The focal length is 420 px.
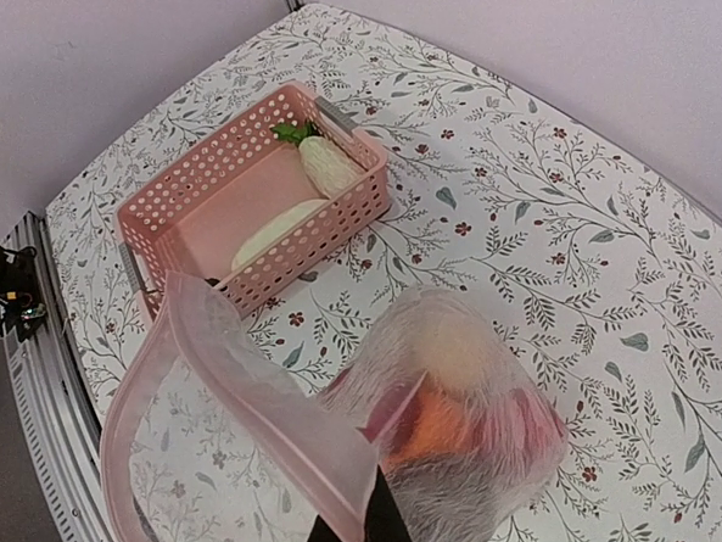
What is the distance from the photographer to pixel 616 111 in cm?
42.0

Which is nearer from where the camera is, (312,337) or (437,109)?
(312,337)

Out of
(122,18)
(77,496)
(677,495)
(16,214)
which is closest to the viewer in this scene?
(677,495)

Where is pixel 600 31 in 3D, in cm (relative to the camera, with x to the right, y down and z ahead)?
(26.9, -26.6, 35.6)

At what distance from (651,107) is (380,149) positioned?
32.5 centimetres

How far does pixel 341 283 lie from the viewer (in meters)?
0.437

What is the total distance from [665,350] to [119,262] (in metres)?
0.680

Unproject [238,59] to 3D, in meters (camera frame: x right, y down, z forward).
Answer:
(-0.235, -0.406, 0.702)

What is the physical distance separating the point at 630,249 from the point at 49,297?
806mm

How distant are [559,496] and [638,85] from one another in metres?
0.435

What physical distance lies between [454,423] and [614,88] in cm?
41.6

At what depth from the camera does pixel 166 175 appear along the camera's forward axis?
0.469 m

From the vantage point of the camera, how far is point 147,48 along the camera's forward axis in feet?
2.147

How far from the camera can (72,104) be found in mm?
615

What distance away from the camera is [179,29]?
26.53 inches

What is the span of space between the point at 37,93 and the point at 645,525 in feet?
3.449

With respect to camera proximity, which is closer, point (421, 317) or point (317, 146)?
point (421, 317)

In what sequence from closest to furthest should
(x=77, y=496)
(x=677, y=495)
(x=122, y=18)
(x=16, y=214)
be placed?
(x=677, y=495), (x=77, y=496), (x=122, y=18), (x=16, y=214)

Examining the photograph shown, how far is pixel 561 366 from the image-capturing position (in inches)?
13.71

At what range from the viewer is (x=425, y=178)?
0.474 meters

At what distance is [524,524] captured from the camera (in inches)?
11.55

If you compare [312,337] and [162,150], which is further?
[162,150]

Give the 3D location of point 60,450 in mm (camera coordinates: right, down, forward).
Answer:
(-394, 238, 411)
